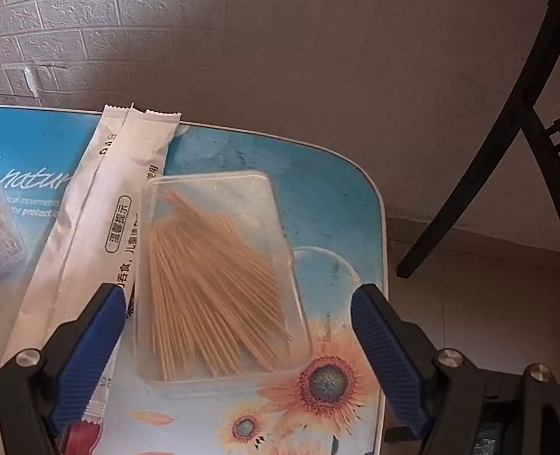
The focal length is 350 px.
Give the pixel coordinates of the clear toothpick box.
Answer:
[217, 275]

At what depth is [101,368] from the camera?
0.09 m

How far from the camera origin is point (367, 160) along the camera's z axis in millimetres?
670

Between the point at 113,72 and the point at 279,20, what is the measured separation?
1.161 ft

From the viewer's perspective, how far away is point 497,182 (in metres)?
0.66

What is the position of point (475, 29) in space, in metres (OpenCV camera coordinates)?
(0.318, -0.293, 0.413)

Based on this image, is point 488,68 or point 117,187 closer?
point 117,187

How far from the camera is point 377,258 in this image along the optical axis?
0.17 meters

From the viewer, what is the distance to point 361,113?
0.59m

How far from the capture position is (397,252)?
0.85 m

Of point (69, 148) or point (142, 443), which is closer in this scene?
point (142, 443)

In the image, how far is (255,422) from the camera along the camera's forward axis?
121 mm

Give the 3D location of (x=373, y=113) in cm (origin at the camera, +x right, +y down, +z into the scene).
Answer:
(17.2, -19.8, 58.2)

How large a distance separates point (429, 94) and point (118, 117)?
514mm

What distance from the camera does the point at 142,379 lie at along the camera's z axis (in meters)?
0.12

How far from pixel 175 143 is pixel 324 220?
0.335 ft

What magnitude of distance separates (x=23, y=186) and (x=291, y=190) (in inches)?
6.47

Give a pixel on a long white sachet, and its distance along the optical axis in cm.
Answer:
[100,235], 15.0 cm

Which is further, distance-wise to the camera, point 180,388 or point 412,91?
point 412,91
